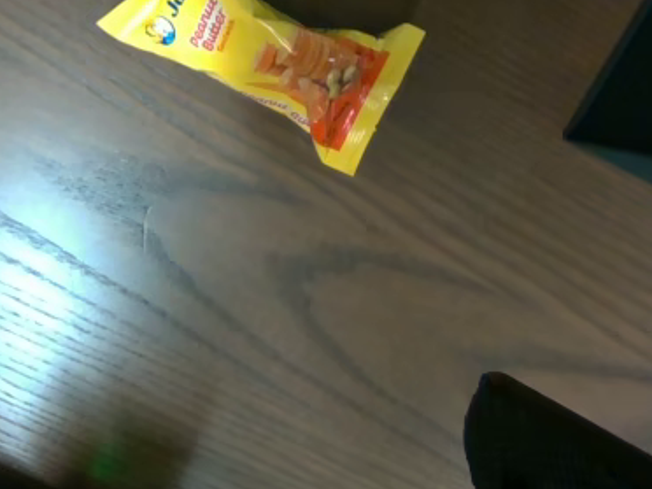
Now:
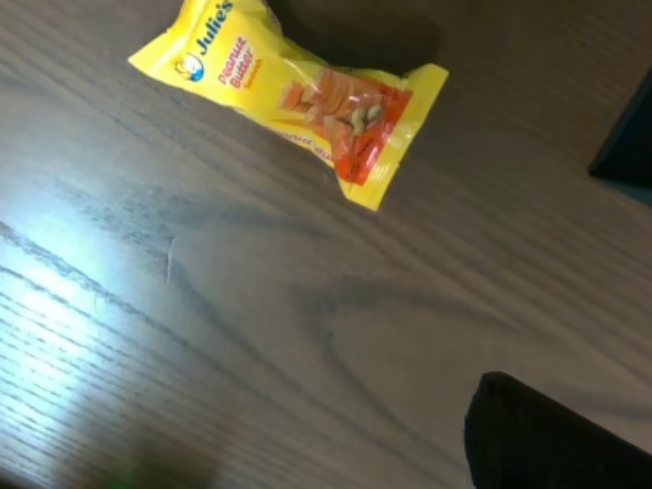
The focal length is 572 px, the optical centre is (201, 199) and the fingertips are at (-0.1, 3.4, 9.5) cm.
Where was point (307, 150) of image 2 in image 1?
[283, 115]
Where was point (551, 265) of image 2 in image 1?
[527, 228]
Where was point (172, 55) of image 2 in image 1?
[143, 17]
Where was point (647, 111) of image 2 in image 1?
[622, 72]
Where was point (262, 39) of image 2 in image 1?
out of view
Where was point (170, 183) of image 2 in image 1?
[144, 151]
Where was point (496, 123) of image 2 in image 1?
[473, 85]
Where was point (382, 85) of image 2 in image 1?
[358, 45]
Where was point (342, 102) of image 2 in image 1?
[317, 64]
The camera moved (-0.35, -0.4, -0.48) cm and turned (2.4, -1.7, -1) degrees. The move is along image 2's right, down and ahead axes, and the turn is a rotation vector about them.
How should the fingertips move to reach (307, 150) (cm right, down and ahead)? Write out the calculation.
In image 1: (283, 115)
Lens distortion: small
Without the rotation = (283, 115) rotated by (-2.4, 1.7, 1) degrees = (301, 141)
Shift in y = 141 - 150 = -9 px, too small to triangulate
Depth by eye ~ 26.2 cm
Right of the camera = (x - centre x) * depth / focal length = (307 - 201) * 26.2 / 572 = 4.9 cm
Down from the camera = (y - centre y) * depth / focal length = (150 - 199) * 26.2 / 572 = -2.2 cm
From the fingertips = (right, down, depth) - fingertips = (4.9, -2.2, 26.2) - (-0.1, 3.4, 9.5) = (5.0, -5.6, 16.7) cm
Between the fingers? no
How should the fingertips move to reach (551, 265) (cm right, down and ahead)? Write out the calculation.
In image 1: (527, 228)
Lens distortion: small
Without the rotation = (527, 228) rotated by (-2.4, 1.7, 1) degrees = (550, 259)
Shift in y = 259 - 265 = -6 px, too small to triangulate
Depth by eye ~ 26.8 cm
Right of the camera ~ 16.6 cm
Down from the camera ~ 3.1 cm
From the fingertips = (right, down, depth) - fingertips = (16.6, 3.1, 26.8) - (-0.1, 3.4, 9.5) = (16.7, -0.3, 17.3) cm
Between the fingers? no
